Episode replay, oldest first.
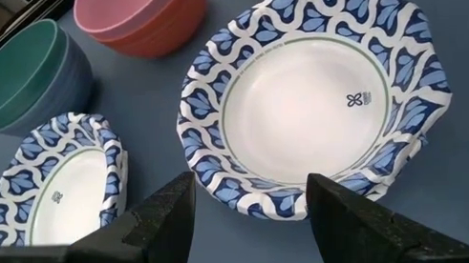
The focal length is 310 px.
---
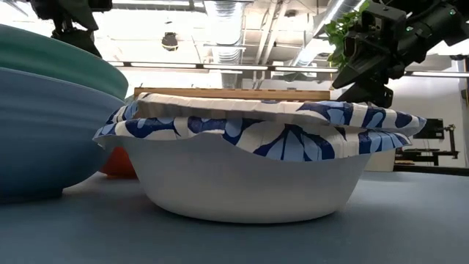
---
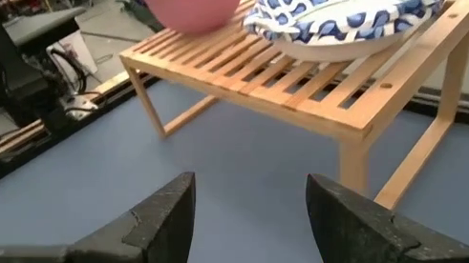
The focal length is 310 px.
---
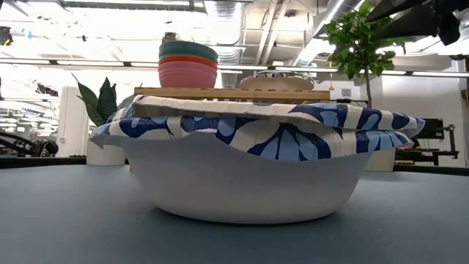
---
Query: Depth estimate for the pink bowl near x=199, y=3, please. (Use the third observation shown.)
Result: 413 mm
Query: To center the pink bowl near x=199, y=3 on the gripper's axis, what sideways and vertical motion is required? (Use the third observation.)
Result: 46 mm to the left and 76 mm up
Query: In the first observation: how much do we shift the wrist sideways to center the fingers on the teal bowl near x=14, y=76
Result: 300 mm to the left
